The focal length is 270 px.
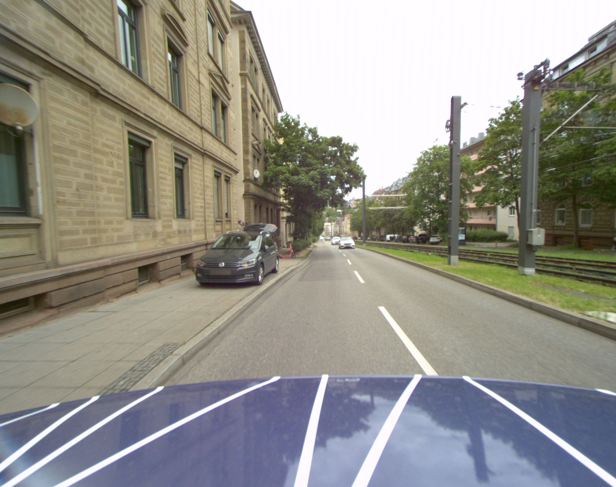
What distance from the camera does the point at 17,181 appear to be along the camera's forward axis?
15.5 ft

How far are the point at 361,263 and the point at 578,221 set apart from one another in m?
18.9

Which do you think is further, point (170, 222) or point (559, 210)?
point (559, 210)

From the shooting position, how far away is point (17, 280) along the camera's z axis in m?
4.52

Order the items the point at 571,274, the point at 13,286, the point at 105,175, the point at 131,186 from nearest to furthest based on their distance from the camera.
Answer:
the point at 13,286, the point at 105,175, the point at 131,186, the point at 571,274

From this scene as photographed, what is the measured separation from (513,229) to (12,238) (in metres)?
46.5

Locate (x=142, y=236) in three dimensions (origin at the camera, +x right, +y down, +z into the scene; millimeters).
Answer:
(-4306, -183, 7540)

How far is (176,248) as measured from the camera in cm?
911

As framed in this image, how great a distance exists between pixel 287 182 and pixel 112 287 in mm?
13258

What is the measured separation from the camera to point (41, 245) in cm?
488

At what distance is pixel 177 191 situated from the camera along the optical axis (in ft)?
30.1

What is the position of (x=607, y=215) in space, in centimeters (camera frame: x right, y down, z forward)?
(2498, -231, 2118)

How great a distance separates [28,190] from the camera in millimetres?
4747

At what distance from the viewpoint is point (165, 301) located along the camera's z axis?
6970 millimetres

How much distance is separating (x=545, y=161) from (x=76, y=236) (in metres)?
27.3

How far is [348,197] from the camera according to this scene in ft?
81.2

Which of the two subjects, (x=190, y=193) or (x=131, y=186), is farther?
(x=190, y=193)

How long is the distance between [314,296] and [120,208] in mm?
5191

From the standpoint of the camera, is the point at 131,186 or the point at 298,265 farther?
the point at 298,265

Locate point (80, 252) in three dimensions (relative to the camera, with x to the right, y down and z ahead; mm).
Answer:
(-4334, 160, 5586)

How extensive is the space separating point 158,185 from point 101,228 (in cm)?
244

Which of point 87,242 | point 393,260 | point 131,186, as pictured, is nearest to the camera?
point 87,242

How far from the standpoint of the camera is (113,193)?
6468 mm
